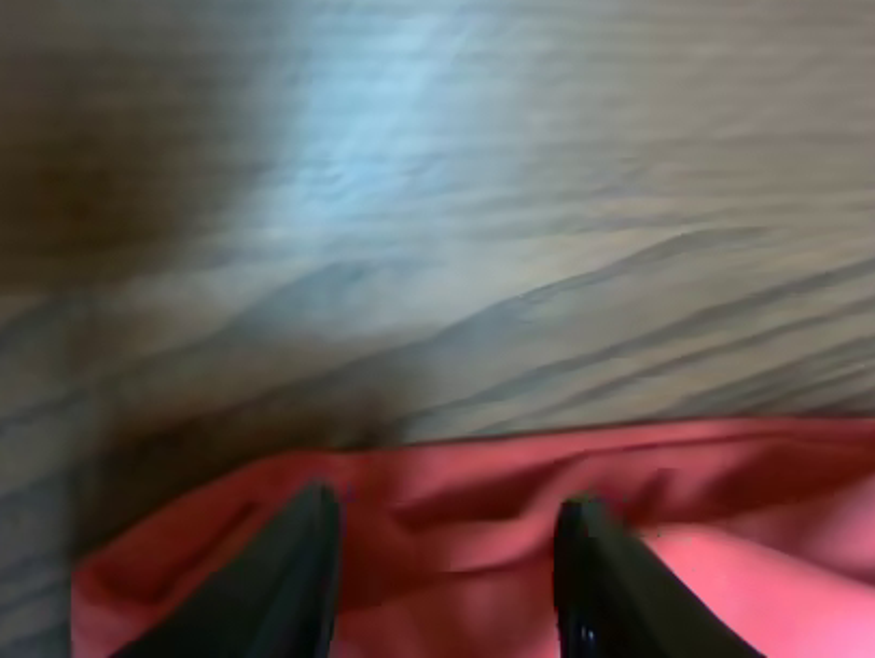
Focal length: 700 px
In the wrist camera view, aligning the jaws with the fabric at (865, 540) takes a move of 9.4 centimeters right and 5.1 centimeters down.
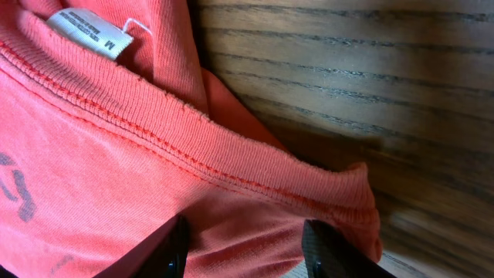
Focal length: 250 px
In the wrist camera view, aligning the jaws with the small white tag at (81, 26) takes a move of 5.6 centimeters left and 7.1 centimeters up.
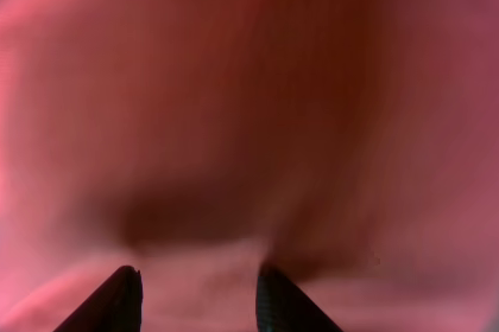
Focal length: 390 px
In the wrist camera view, aligning the jaws with the fabric at (185, 106) takes a move of 0.3 centimeters left and 3.9 centimeters up.
